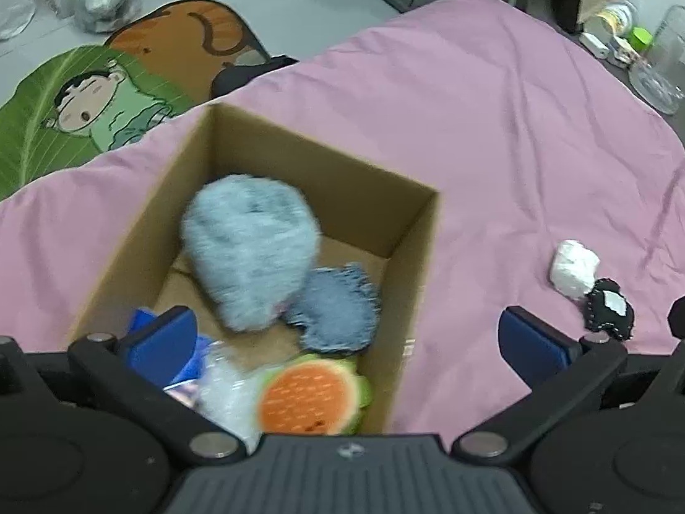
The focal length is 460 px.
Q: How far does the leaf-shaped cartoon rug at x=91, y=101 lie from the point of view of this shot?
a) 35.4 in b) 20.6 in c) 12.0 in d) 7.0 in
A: a
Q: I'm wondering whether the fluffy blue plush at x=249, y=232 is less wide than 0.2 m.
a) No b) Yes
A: b
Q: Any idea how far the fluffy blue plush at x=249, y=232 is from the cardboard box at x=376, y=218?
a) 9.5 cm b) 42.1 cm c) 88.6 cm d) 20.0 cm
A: a
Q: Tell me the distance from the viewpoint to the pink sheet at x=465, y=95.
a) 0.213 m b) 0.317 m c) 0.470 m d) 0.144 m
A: c
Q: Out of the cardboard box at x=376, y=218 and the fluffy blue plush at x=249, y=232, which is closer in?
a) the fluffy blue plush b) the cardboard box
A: a
